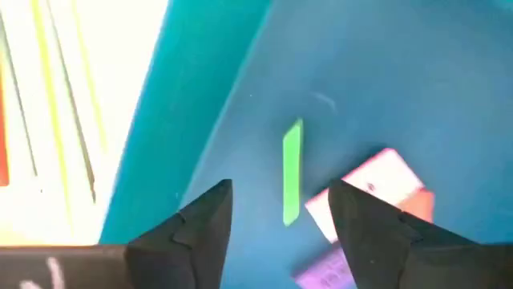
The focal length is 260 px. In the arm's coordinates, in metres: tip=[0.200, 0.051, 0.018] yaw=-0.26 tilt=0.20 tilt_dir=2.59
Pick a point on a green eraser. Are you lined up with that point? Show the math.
Green eraser: pixel (292, 172)
Spot straight below the gripper: (285, 179)
Gap right in the image ≈ 0.003 m
Gap up in the image ≈ 0.004 m
Image right, in the arm's axes = (cos(yaw), sin(yaw)) = (cos(-0.26), sin(-0.26)) = (0.966, -0.257)
Image up, in the arm's axes = (-sin(yaw), cos(yaw)) = (0.257, 0.966)
Move = gap right × image right + gap up × image up = 0.003 × (0.966, -0.257) + 0.004 × (0.257, 0.966) = (0.004, 0.003) m
Goal = tip + move = (0.200, 0.051) + (0.004, 0.003) = (0.204, 0.054) m
Length of the move = √(0.004² + 0.003²) = 0.005 m
Lined up (within 0.02 m)? 0.005 < 0.02, so yes
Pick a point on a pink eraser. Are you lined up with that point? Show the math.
Pink eraser: pixel (375, 186)
Spot straight below the gripper: (285, 179)
Gap right in the image ≈ 0.041 m
Gap up in the image ≈ -0.003 m
Image right, in the arm's axes = (cos(yaw), sin(yaw)) = (cos(-0.26), sin(-0.26)) = (0.966, -0.257)
Image up, in the arm's axes = (-sin(yaw), cos(yaw)) = (0.257, 0.966)
Move = gap right × image right + gap up × image up = 0.041 × (0.966, -0.257) + (-0.003) × (0.257, 0.966) = (0.039, -0.013) m
Goal = tip + move = (0.200, 0.051) + (0.039, -0.013) = (0.239, 0.038) m
Length of the move = √(0.039² + (-0.013)²) = 0.041 m
Lined up (within 0.02 m)? 0.041 ≥ 0.02, so no
